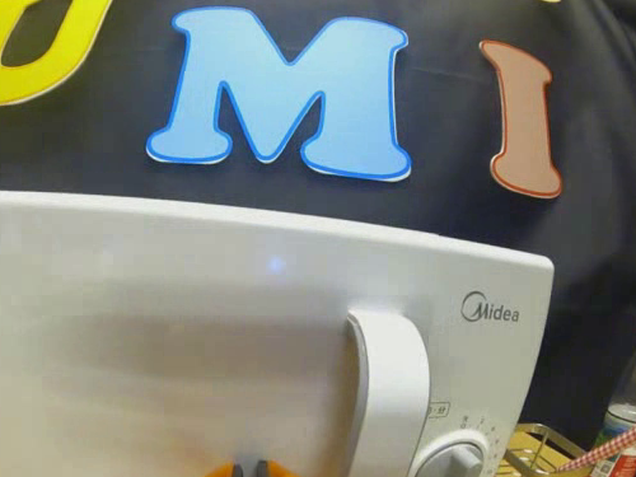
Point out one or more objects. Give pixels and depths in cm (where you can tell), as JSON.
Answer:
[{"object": "microwave door", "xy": [68, 361], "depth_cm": 11.3}, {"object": "control knob", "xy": [448, 473], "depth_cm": 14.3}, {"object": "plastic bottle", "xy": [627, 419]}]

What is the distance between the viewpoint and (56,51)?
467 mm

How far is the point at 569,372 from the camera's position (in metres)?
0.54

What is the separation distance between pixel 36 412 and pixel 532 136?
2.247ft

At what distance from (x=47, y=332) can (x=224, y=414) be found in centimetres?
6.8

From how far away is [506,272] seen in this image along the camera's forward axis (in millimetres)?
154

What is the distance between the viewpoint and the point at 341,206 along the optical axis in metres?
0.50

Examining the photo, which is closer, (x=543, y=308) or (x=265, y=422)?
(x=265, y=422)

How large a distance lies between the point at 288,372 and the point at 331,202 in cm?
38.5

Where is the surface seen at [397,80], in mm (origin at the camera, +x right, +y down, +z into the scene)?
(116, -255, 541)

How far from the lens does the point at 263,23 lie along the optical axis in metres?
0.52

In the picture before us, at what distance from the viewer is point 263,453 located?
0.418 feet

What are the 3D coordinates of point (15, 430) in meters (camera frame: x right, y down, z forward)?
(-0.108, 0.077, 0.106)

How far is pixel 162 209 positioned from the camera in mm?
123

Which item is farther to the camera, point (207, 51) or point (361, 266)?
point (207, 51)

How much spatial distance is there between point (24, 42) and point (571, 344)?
0.99 m

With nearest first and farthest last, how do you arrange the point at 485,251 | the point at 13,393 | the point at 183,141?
1. the point at 13,393
2. the point at 485,251
3. the point at 183,141

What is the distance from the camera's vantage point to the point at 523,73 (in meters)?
0.59
